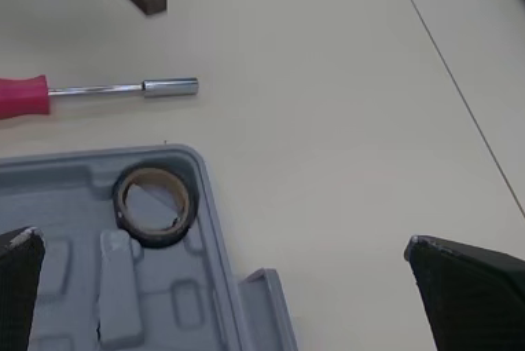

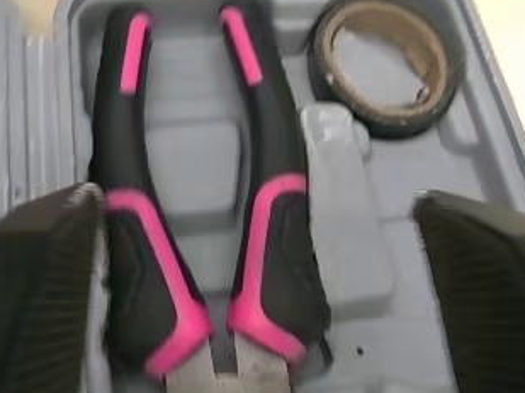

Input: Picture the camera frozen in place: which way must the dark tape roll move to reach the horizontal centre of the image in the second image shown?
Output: left
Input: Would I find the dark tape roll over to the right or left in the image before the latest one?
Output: left
